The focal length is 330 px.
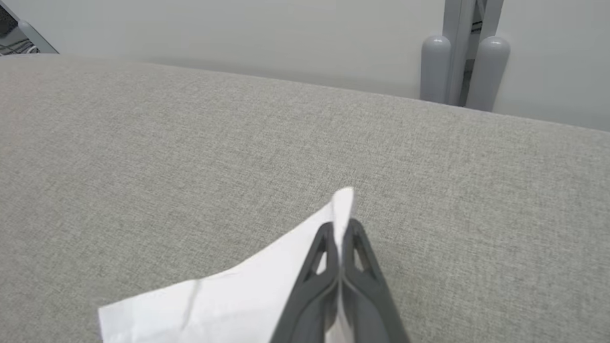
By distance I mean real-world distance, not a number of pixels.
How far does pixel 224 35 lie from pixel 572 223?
580mm

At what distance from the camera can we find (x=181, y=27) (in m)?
0.619

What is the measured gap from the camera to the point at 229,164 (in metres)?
0.216

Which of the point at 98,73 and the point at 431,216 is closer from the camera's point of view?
the point at 431,216

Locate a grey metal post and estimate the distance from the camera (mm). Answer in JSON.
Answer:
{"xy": [466, 22], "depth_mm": 396}

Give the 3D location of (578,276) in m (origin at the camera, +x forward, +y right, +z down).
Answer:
(0.133, 0.122, 0.047)

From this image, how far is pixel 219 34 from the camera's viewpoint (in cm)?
59.0

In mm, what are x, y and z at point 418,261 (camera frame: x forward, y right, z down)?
(152, 54, 43)

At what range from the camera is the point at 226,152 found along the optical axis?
22.4 centimetres

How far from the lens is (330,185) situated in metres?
0.190

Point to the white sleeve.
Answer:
(209, 327)

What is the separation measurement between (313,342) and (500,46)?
461 mm

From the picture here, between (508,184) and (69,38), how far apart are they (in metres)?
0.977

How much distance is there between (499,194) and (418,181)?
0.043 meters

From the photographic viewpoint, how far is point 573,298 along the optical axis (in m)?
0.128

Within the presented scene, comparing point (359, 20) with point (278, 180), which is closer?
point (278, 180)

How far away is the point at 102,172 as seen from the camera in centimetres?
23.7

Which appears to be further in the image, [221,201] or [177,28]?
[177,28]

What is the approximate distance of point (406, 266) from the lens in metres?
0.152
